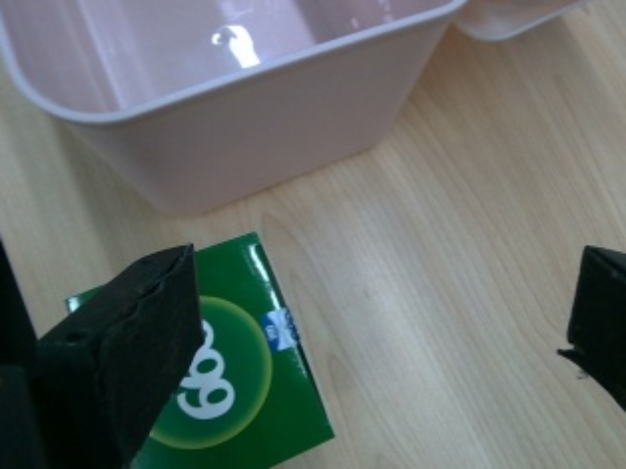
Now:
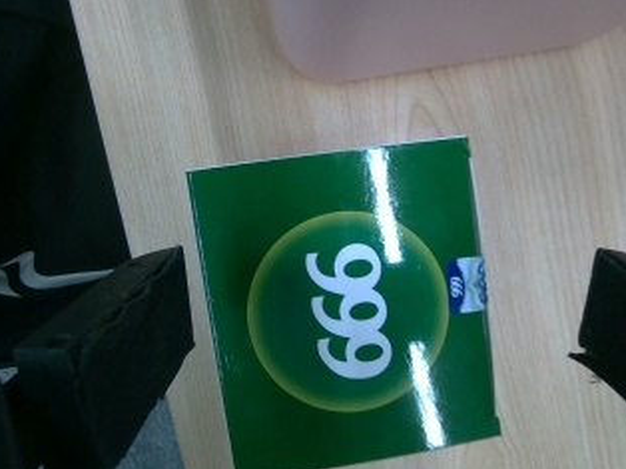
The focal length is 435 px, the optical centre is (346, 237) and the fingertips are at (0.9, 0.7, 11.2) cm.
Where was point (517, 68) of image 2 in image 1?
[334, 172]
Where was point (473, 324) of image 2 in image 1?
[289, 356]
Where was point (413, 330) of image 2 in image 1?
[246, 370]
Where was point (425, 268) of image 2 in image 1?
[245, 324]
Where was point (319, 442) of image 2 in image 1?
out of view
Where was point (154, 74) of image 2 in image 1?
[59, 241]
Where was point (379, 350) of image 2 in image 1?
[224, 392]
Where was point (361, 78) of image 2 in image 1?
[217, 206]
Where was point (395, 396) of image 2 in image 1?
[246, 423]
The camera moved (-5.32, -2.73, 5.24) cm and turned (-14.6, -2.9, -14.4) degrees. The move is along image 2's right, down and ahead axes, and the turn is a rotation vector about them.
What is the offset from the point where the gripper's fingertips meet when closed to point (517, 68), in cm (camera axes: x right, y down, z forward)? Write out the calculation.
Same point in image 1: (334, 172)
Lens distortion: small
Without the rotation = (334, 172) rotated by (14.6, 2.9, 14.4) degrees = (388, 54)
Shift in x = 388 - 517 = -129 px
Pixels from centre = 388 - 346 = 42 px
Depth = (focal length * move right - pixels from centre * move ahead) / shift = (435 * (-5.32) - 42 * 5.24) / (-129) = (-2314.2 - 220.08) / (-129) = -2534.28 / (-129) = 19.6 cm
Right of the camera = (x - centre x) * depth / focal length = (517 - 346) * 19.6 / 435 = 7.7 cm
Down from the camera = (y - centre y) * depth / focal length = (68 - 237) * 19.6 / 435 = -7.6 cm
Offset = (right, down, depth) - fingertips = (7.7, -7.6, 19.6) - (0.9, 0.7, 11.2) = (6.8, -8.3, 8.4) cm
Would the fingertips close on that exact spot? no
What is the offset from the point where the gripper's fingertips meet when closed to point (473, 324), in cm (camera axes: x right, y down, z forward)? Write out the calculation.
Same point in image 1: (289, 356)
Lens distortion: small
Without the rotation = (289, 356) rotated by (14.6, 2.9, 14.4) degrees = (299, 229)
Shift in x = 299 - 473 = -174 px
Pixels from centre = 299 - 346 = -47 px
Depth = (focal length * move right - pixels from centre * move ahead) / shift = (435 * (-5.32) - (-47) * 5.24) / (-174) = (-2314.2 - (-246.28)) / (-174) = -2067.92 / (-174) = 11.9 cm
Right of the camera = (x - centre x) * depth / focal length = (473 - 346) * 11.9 / 435 = 3.5 cm
Down from the camera = (y - centre y) * depth / focal length = (324 - 237) * 11.9 / 435 = 2.4 cm
Offset = (right, down, depth) - fingertips = (3.5, 2.4, 11.9) - (0.9, 0.7, 11.2) = (2.6, 1.7, 0.7) cm
Would the fingertips close on that exact spot? maybe
